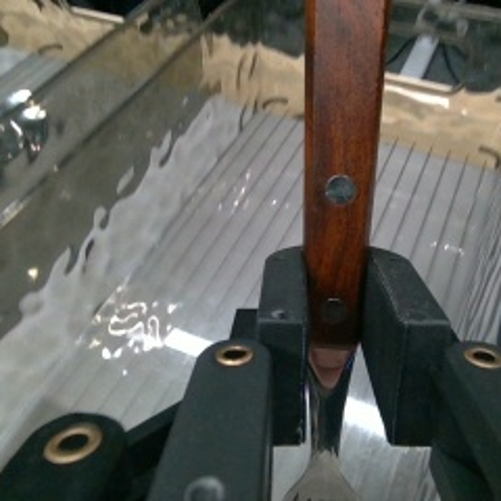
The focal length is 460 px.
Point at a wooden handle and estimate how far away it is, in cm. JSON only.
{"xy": [345, 21], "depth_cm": 6.9}
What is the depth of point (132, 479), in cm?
6.0
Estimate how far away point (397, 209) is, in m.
0.235
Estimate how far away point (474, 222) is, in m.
0.228
